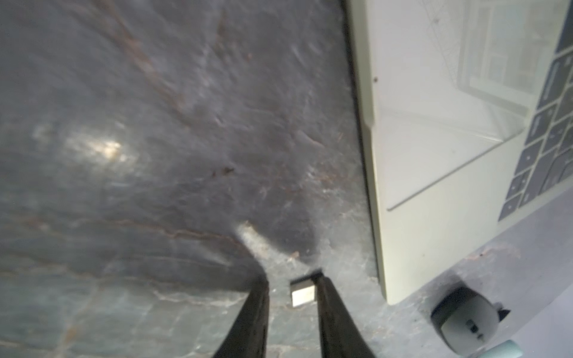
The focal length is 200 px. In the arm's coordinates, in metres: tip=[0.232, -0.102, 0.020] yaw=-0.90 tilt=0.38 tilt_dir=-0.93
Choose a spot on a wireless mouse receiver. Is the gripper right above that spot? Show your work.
Wireless mouse receiver: pixel (303, 294)
Spot straight below the gripper: (283, 277)
Gap right in the image ~ 0.010 m
Gap up in the image ~ -0.016 m
Image right, in the arm's axes = (cos(yaw), sin(yaw)) = (cos(-0.90), sin(-0.90)) = (0.622, -0.783)
Image up, in the arm's axes = (-sin(yaw), cos(yaw)) = (0.783, 0.622)
Move = gap right * image right + gap up * image up = 0.010 * (0.622, -0.783) + (-0.016) * (0.783, 0.622) = (-0.006, -0.018) m
Goal = tip + move = (0.232, -0.102) + (-0.006, -0.018) = (0.226, -0.120) m
Distance to move = sqrt((-0.006)**2 + (-0.018)**2) = 0.019 m
Lined up (within 0.02 m)? 0.019 < 0.02, so yes
